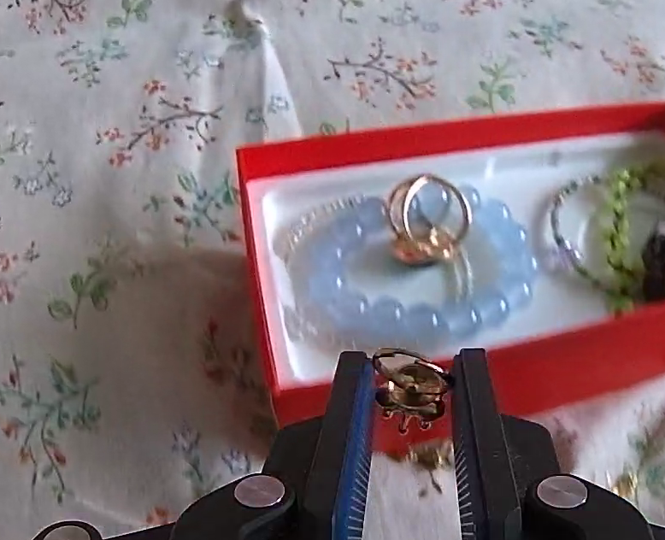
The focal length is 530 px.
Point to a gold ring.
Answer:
[409, 385]

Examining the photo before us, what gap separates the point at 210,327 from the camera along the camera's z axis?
0.225m

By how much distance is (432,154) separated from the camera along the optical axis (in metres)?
0.222

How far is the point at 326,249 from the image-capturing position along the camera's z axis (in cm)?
20.2

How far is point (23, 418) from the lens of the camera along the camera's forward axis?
0.202 meters

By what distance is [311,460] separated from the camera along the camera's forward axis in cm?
9.5

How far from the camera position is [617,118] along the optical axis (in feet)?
0.739

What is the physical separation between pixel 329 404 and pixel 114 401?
5.00 inches

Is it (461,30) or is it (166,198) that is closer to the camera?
(166,198)

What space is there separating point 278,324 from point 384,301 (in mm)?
33

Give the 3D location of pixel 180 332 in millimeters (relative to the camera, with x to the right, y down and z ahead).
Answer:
(-55, 23, 222)

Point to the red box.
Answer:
[506, 366]

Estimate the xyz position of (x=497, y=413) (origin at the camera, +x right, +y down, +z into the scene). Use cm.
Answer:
(2.6, 2.4, 9.9)

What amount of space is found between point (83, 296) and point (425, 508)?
14.4 centimetres

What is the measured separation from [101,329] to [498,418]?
165 millimetres

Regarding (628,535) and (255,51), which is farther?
(255,51)

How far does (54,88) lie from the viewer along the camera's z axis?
294mm

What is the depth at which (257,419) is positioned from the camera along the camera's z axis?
0.680 ft

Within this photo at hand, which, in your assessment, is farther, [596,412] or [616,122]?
[616,122]
